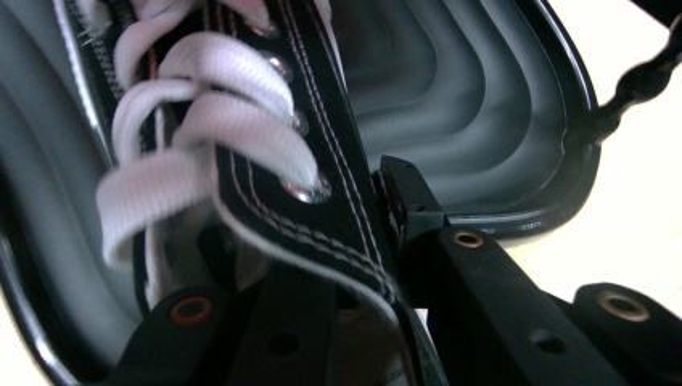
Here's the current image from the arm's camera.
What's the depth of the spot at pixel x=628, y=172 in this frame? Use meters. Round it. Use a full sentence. The depth of the spot at pixel x=628, y=172 is 0.29m.
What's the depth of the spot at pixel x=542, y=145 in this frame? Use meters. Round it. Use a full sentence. The depth of the spot at pixel x=542, y=145 is 0.20m.
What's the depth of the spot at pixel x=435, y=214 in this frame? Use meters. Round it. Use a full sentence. The depth of the spot at pixel x=435, y=214 is 0.08m.
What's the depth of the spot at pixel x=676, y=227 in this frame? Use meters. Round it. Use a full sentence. The depth of the spot at pixel x=676, y=227 is 0.27m.
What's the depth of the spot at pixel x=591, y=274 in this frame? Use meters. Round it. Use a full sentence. The depth of the spot at pixel x=591, y=274 is 0.26m.
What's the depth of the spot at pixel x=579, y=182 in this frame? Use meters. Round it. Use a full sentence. The depth of the spot at pixel x=579, y=182 is 0.18m.
